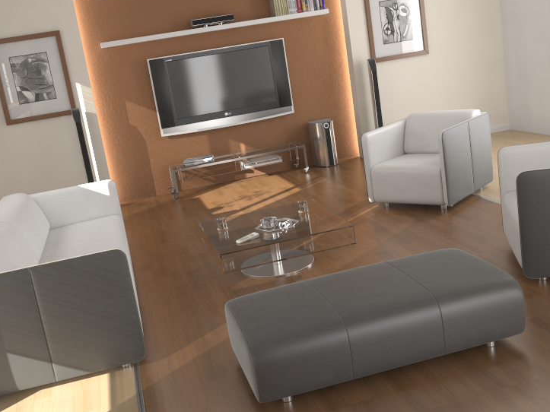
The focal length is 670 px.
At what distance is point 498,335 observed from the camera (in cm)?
307

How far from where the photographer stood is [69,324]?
3.34 metres

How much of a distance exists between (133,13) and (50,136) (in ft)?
5.38

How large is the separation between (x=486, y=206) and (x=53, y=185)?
454 cm

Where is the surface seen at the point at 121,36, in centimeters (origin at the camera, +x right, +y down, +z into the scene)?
(-171, -189, 744)

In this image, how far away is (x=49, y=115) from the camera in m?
7.16

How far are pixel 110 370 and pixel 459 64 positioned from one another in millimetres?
6220

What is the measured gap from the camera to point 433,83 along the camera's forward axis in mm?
8210

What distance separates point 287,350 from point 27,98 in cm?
532

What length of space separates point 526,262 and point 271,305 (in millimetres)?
1518

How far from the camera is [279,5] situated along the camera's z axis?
7.63 m

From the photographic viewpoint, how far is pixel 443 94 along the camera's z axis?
8.27 metres

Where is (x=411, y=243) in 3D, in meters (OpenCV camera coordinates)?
(0.96, 0.27, 4.80)

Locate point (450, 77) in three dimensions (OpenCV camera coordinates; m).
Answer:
(2.15, -1.58, 8.25)

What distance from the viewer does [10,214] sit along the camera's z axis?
4.42 meters

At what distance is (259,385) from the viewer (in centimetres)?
282

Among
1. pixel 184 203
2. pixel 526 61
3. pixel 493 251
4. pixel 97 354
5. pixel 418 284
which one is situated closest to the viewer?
pixel 418 284

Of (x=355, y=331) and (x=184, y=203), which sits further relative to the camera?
(x=184, y=203)

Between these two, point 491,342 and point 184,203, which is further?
point 184,203

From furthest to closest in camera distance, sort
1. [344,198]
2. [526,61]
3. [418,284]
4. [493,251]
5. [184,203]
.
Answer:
[526,61]
[184,203]
[344,198]
[493,251]
[418,284]

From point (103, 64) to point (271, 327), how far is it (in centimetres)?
533

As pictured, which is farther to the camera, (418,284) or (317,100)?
(317,100)

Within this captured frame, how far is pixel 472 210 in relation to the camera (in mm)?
5351
